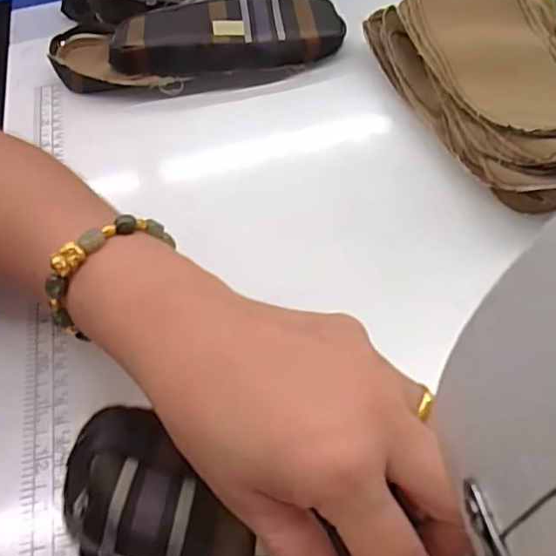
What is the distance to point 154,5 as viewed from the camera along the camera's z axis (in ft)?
1.494

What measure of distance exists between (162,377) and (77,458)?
6.4cm

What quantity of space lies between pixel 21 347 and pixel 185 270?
0.422ft

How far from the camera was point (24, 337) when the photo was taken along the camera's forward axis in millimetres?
321

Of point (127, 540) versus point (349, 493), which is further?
point (127, 540)

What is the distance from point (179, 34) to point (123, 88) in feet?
0.199

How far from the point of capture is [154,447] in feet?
0.841

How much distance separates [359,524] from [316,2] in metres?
0.391

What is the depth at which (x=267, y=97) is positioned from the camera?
17.13 inches

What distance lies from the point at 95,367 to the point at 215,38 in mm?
264

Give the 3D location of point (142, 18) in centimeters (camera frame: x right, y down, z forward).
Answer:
(-11.2, -21.4, 44.6)

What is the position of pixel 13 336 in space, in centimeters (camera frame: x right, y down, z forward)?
(-15.0, 3.2, 32.1)

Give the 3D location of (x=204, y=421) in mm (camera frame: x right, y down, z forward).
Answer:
(-28, 50, 217)

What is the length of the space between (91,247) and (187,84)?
22.3 centimetres

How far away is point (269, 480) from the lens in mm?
213

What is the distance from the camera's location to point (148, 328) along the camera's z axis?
233 millimetres

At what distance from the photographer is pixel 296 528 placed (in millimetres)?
227

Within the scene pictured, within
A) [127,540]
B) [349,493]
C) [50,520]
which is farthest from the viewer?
[50,520]

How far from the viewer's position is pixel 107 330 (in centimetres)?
23.9

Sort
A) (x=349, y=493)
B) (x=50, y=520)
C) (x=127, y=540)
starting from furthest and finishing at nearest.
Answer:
(x=50, y=520)
(x=127, y=540)
(x=349, y=493)

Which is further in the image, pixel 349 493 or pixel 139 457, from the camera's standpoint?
pixel 139 457

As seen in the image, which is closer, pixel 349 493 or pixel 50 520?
pixel 349 493

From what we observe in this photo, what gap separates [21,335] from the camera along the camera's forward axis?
0.321 meters
